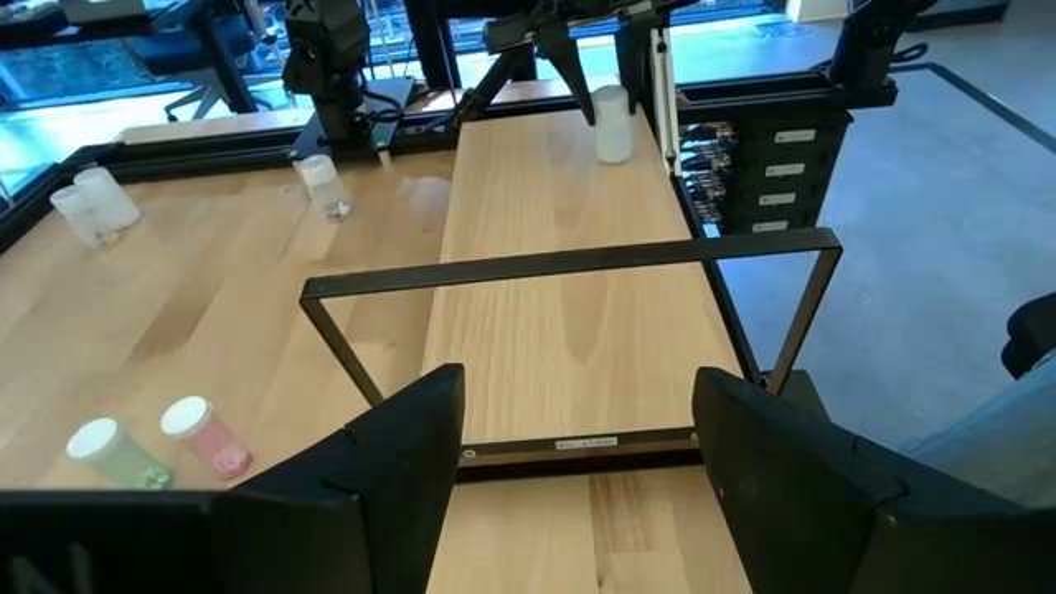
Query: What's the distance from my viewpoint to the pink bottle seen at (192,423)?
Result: approximately 0.315 m
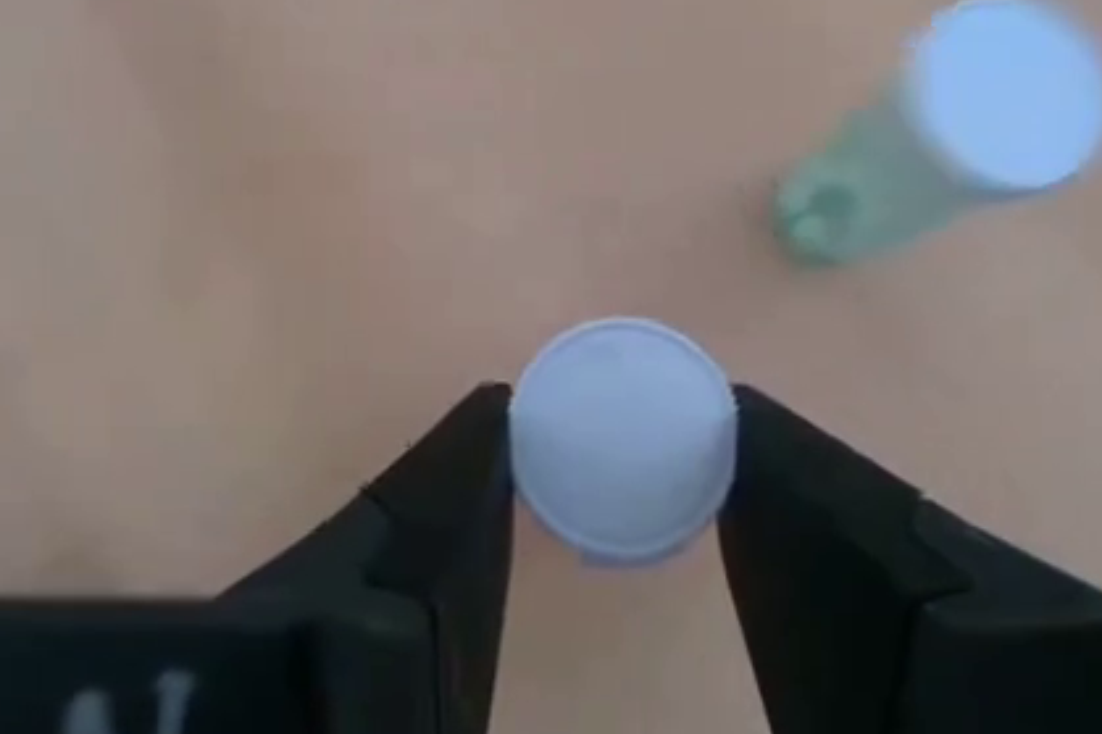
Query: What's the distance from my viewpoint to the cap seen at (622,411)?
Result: approximately 0.095 m
